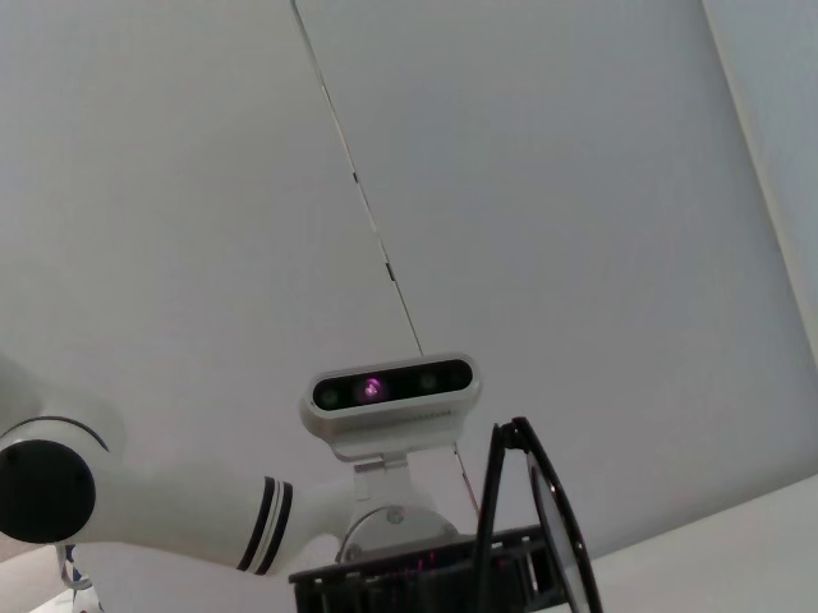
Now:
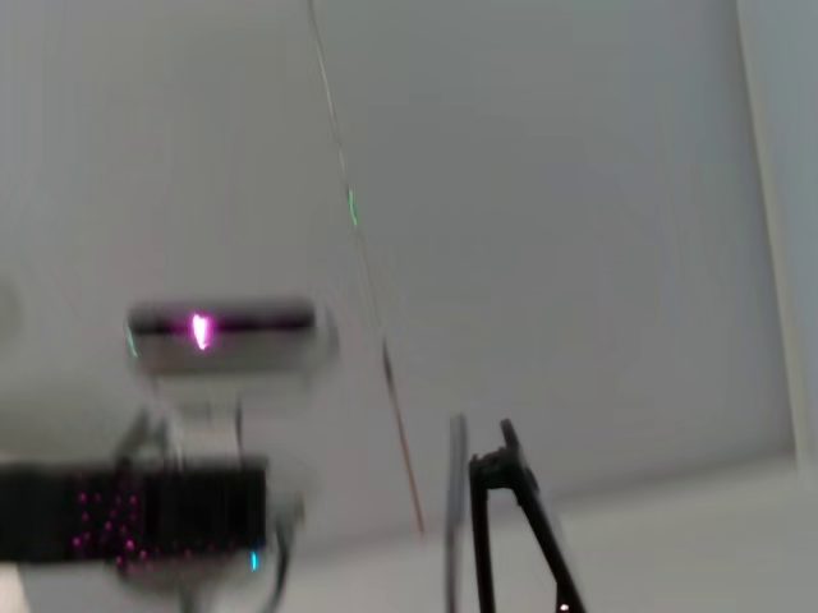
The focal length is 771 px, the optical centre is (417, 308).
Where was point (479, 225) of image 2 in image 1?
[504, 242]
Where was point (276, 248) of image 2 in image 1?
[323, 290]
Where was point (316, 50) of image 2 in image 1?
[334, 106]
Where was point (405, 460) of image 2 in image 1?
[467, 467]
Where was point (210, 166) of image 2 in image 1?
[253, 225]
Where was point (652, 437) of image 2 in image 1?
[693, 414]
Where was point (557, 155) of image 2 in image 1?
[567, 167]
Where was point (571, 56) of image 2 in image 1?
[567, 76]
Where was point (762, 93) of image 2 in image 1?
[748, 84]
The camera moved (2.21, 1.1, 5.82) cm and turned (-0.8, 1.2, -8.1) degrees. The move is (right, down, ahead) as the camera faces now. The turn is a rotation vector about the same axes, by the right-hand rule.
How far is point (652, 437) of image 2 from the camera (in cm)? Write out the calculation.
In image 1: (693, 414)
Lens distortion: small
With the camera's turn undone = (693, 414) rotated by (0.8, -1.2, 8.1) degrees = (658, 439)
Shift in x = 658 - 652 = 6 px, too small to triangulate
Estimated depth ≈ 76.6 cm
